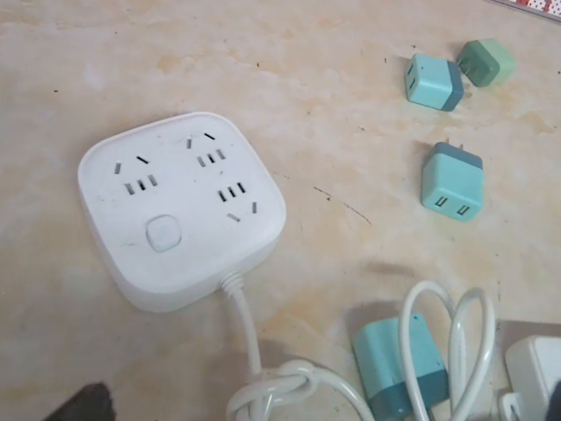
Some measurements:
Query: Would the teal cube-shaped charger plug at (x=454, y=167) sit on the left once the photo is rotated through 180 degrees?
Result: Yes
Query: Which image direction, left or right, takes a centred tool away from the teal cube-shaped charger plug?
Result: Left
